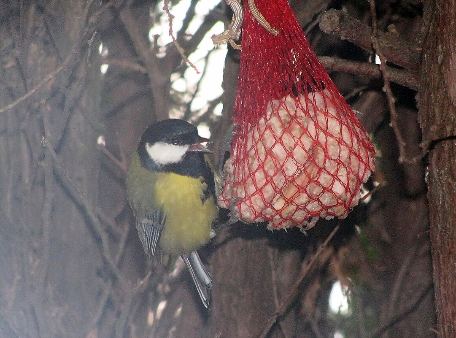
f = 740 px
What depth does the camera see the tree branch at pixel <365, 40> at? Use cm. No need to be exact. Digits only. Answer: 44
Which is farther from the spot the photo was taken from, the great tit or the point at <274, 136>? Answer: great tit
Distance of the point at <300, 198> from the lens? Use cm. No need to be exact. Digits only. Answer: 41
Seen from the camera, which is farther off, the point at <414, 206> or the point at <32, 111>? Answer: point at <414, 206>
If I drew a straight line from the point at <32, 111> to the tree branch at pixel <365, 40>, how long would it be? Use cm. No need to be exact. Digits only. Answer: 22
